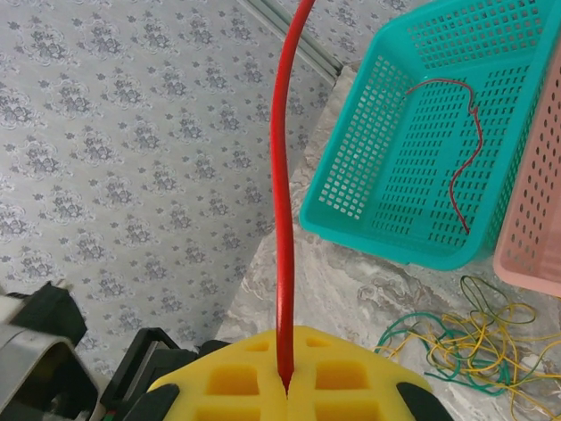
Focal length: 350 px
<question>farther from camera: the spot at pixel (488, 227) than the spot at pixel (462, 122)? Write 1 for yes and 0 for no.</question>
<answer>0</answer>
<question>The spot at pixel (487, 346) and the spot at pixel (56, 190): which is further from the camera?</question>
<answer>spot at pixel (56, 190)</answer>
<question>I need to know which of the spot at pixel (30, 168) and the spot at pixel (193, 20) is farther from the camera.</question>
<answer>spot at pixel (193, 20)</answer>
